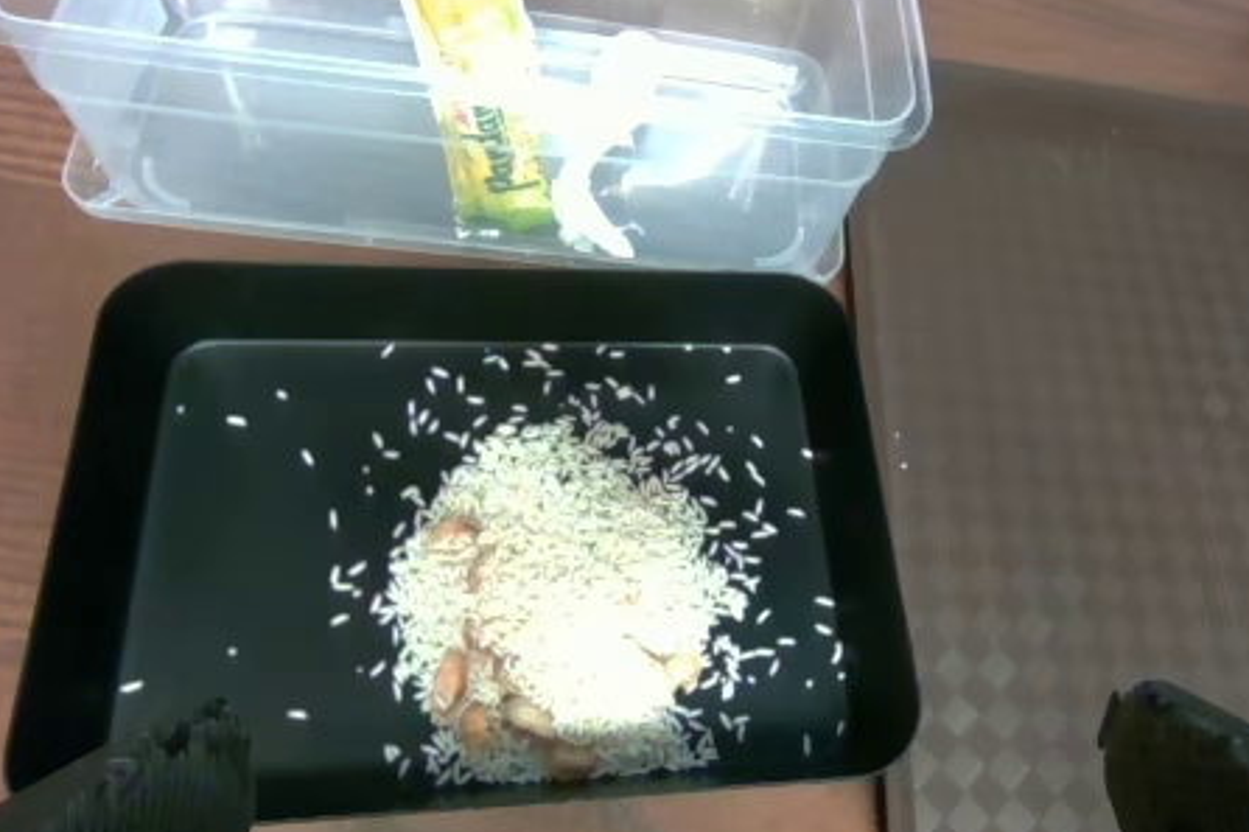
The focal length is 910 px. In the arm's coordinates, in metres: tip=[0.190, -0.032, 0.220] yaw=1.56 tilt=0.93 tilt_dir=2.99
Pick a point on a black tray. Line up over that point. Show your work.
Black tray: pixel (194, 553)
Going straight down, the gripper lands at: (539, 824)
Error right in the picture ≈ -0.126 m
Error up in the picture ≈ 0.085 m
Picture right, in the arm's axes = (cos(yaw), sin(yaw)) = (cos(1.56), sin(1.56)) = (0.011, 1.000)
Picture up, in the arm's axes = (-sin(yaw), cos(yaw)) = (-1.000, 0.011)
Move = error right × picture right + error up × picture up = -0.126 × (0.011, 1.000) + 0.085 × (-1.000, 0.011) = (-0.086, -0.125) m
Target = tip + move = (0.190, -0.032) + (-0.086, -0.125) = (0.104, -0.157) m
Length of the move = √((-0.086)² + (-0.125)²) = 0.152 m
Lined up before moving (within 0.02 m)? 0.152 ≥ 0.02, so no
